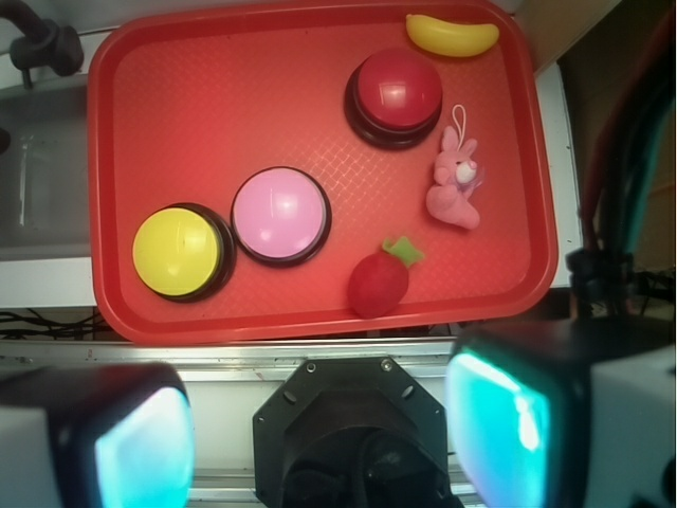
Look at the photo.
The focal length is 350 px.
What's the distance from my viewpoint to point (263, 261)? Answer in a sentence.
Measured from the camera, point (263, 261) is 315 millimetres away.
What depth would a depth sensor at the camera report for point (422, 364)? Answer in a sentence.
The distance between the lens and point (422, 364) is 311 millimetres.
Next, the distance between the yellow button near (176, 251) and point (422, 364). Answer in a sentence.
A string stretched from the yellow button near (176, 251) to point (422, 364) would measure 237 millimetres.
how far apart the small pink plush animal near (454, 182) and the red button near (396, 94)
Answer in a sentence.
Going straight from the small pink plush animal near (454, 182) to the red button near (396, 94) covers 89 millimetres.
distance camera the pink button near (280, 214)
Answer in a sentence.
The pink button near (280, 214) sits 296 millimetres from the camera.
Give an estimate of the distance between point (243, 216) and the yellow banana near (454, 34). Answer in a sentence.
Between point (243, 216) and the yellow banana near (454, 34), the distance is 259 millimetres.
